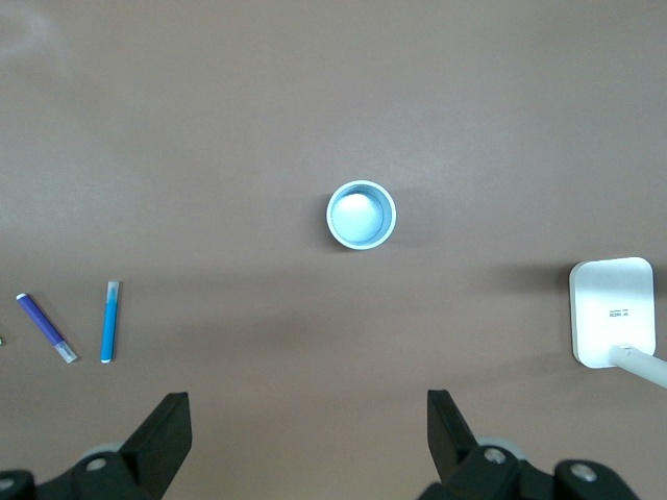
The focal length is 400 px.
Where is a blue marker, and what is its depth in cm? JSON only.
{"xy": [26, 302], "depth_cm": 62.6}
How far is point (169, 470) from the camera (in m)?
0.131
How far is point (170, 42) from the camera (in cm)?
59.7
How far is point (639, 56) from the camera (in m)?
0.594
